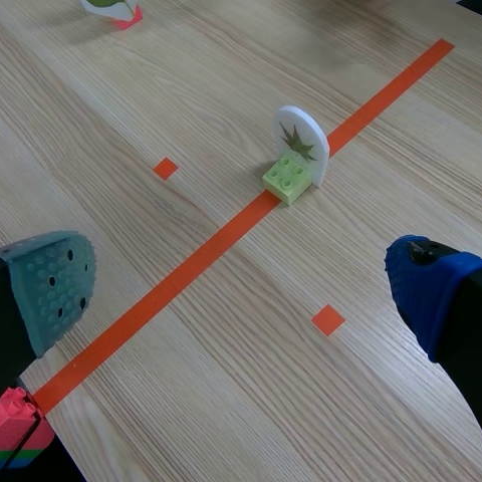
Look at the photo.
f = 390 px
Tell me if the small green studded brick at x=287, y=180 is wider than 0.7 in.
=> yes
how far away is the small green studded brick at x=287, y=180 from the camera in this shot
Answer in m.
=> Maybe 0.350 m.
